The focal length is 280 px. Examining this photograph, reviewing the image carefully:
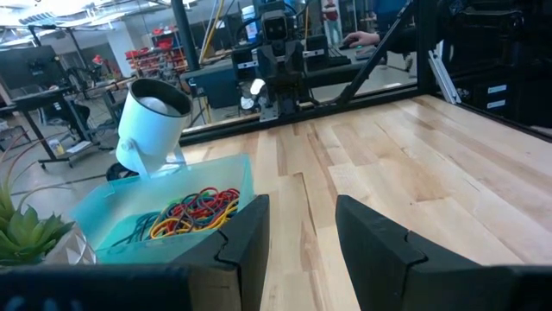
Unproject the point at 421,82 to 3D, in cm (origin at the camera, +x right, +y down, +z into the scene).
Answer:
(29.2, -15.5, 56.8)

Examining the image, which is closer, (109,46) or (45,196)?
(45,196)

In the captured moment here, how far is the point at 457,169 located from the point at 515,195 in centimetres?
5.9

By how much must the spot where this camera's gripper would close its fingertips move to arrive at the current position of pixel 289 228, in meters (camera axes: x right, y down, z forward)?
(0.001, 0.053, 0.179)

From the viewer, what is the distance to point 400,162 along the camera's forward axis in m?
0.346

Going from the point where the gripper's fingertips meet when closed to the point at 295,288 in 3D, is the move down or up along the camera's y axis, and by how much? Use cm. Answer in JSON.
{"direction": "down", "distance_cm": 8.8}

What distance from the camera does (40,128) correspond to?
3117 mm

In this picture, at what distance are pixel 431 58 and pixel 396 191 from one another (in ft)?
1.398

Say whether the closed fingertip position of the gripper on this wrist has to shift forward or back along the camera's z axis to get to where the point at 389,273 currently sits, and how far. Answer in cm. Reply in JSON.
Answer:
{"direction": "back", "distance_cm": 4.4}

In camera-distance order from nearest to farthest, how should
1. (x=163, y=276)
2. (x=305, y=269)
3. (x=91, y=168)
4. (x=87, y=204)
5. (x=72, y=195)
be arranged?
(x=163, y=276) < (x=305, y=269) < (x=87, y=204) < (x=72, y=195) < (x=91, y=168)

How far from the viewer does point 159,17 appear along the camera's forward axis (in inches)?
120.10

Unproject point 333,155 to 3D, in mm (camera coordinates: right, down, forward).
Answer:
(77, -3, 391)

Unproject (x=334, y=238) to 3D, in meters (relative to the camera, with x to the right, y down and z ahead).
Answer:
(0.053, 0.077, 0.266)

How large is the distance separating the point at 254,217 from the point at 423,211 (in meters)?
0.244

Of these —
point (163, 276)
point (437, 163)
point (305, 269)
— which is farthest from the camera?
point (437, 163)

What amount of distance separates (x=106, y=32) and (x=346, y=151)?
3.644 metres

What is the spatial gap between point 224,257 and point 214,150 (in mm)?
433

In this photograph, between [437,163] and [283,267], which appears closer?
[283,267]

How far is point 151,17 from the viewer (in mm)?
3048

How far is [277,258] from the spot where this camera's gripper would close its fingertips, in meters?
0.167

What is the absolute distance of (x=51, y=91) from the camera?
290.7 cm

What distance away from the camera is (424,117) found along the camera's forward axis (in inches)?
17.17

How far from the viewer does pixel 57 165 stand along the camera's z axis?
2626 mm

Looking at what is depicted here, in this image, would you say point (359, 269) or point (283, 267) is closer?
point (359, 269)

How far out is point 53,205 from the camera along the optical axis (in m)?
1.998

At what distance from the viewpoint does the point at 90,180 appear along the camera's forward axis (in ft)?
7.238

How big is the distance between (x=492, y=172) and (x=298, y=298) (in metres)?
0.249
